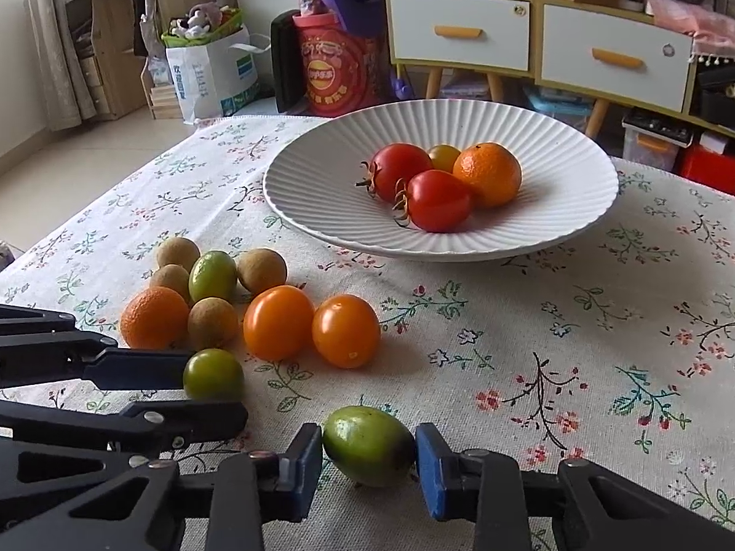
The depth of the dark green tomato at (213,374) is 179 millimeters.
The real-world width of the green oval fruit at (368,444) is close to 31 millimeters.
Relative to the camera, the green oval fruit at (368,444) sits at a depth of 136 millimeters.
